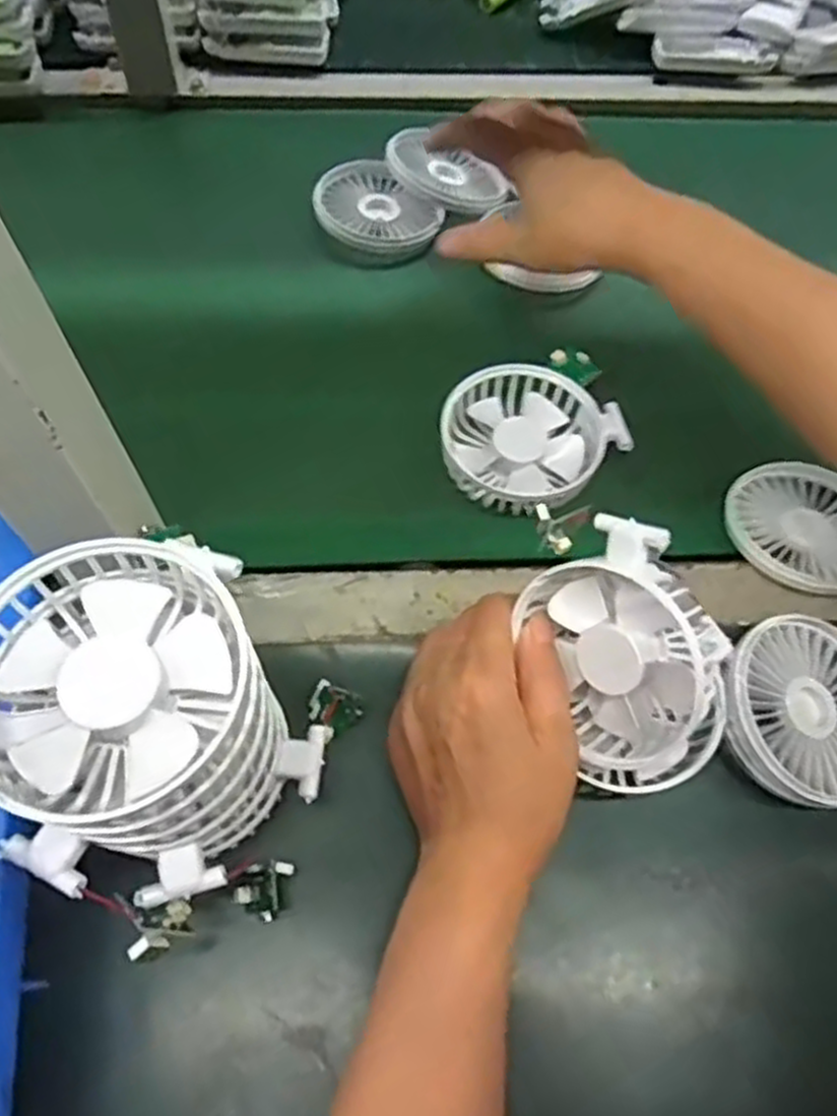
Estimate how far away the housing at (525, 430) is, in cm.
46.1
